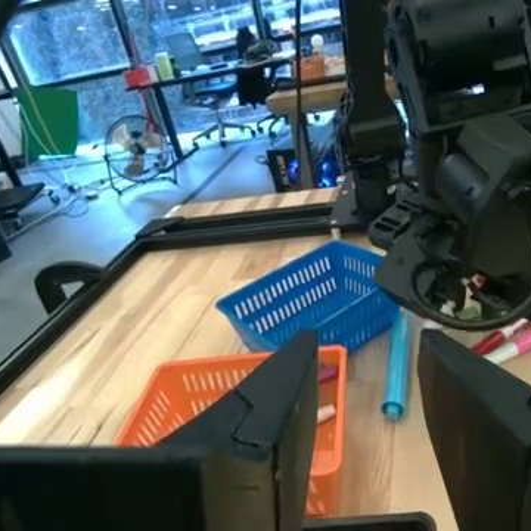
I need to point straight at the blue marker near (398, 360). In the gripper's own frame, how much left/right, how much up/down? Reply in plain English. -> The gripper should go 2 in to the right and 6 in down.
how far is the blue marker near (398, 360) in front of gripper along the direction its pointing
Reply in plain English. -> Looks like 10 in.
